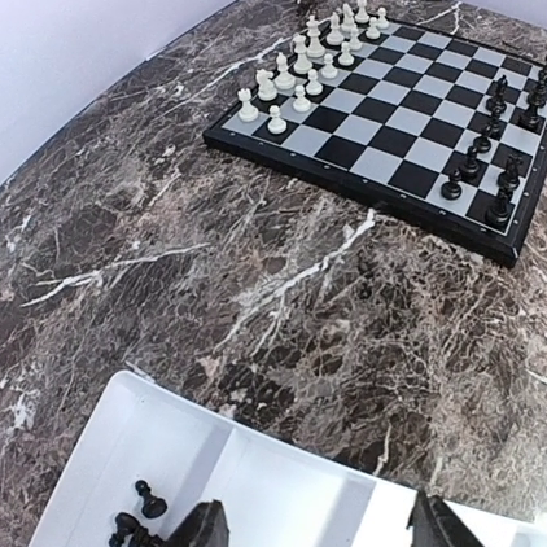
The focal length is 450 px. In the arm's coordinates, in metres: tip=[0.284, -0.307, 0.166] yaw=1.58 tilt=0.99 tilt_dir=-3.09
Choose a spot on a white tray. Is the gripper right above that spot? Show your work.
White tray: pixel (318, 528)
Going straight down, the gripper lands at: (338, 529)
Offset right in the picture ≈ -0.011 m
Offset up in the picture ≈ 0.001 m
Picture right, in the arm's axes = (cos(yaw), sin(yaw)) = (cos(1.58), sin(1.58)) = (-0.009, 1.000)
Picture up, in the arm's axes = (-sin(yaw), cos(yaw)) = (-1.000, -0.009)
Move = offset right * picture right + offset up * picture up = -0.011 * (-0.009, 1.000) + 0.001 * (-1.000, -0.009) = (-0.001, -0.011) m
Goal = tip + move = (0.284, -0.307) + (-0.001, -0.011) = (0.283, -0.318) m
Distance to move = sqrt((-0.001)^2 + (-0.011)^2) = 0.011 m
Lined up (within 0.02 m)? 0.011 < 0.02, so yes
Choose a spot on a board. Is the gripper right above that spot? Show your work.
Board: pixel (390, 126)
Going straight down, the gripper lands at: (338, 529)
Offset right in the picture ≈ 0.057 m
Offset up in the picture ≈ 0.300 m
Picture right, in the arm's axes = (cos(yaw), sin(yaw)) = (cos(1.58), sin(1.58)) = (-0.009, 1.000)
Picture up, in the arm's axes = (-sin(yaw), cos(yaw)) = (-1.000, -0.009)
Move = offset right * picture right + offset up * picture up = 0.057 * (-0.009, 1.000) + 0.300 * (-1.000, -0.009) = (-0.301, 0.054) m
Goal = tip + move = (0.284, -0.307) + (-0.301, 0.054) = (-0.017, -0.253) m
Distance to move = sqrt((-0.301)^2 + 0.054^2) = 0.306 m
Lined up (within 0.02 m)? 0.306 >= 0.02, so no
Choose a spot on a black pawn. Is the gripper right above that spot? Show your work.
Black pawn: pixel (154, 506)
Going straight down, the gripper lands at: (338, 529)
Offset right in the picture ≈ -0.104 m
Offset up in the picture ≈ 0.010 m
Picture right, in the arm's axes = (cos(yaw), sin(yaw)) = (cos(1.58), sin(1.58)) = (-0.009, 1.000)
Picture up, in the arm's axes = (-sin(yaw), cos(yaw)) = (-1.000, -0.009)
Move = offset right * picture right + offset up * picture up = -0.104 * (-0.009, 1.000) + 0.010 * (-1.000, -0.009) = (-0.009, -0.104) m
Goal = tip + move = (0.284, -0.307) + (-0.009, -0.104) = (0.275, -0.411) m
Distance to move = sqrt((-0.009)^2 + (-0.104)^2) = 0.104 m
Lined up (within 0.02 m)? 0.104 >= 0.02, so no
